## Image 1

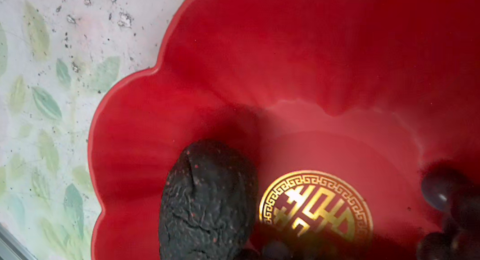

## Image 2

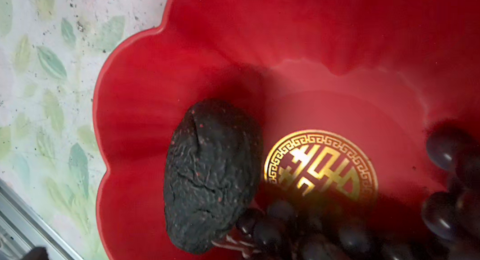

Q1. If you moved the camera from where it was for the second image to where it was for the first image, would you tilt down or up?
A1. up

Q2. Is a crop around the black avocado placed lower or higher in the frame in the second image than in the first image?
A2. higher

